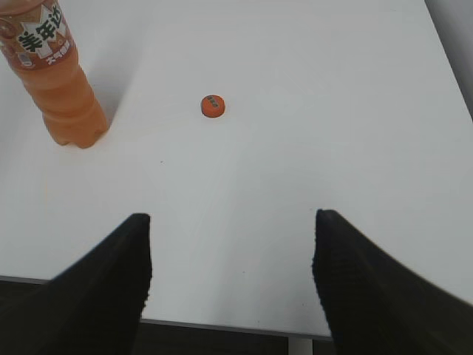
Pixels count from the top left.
Prompt: Do you know how far the fingertips are from the bottle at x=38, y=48 (cm)? Number only.
Response: 28.2

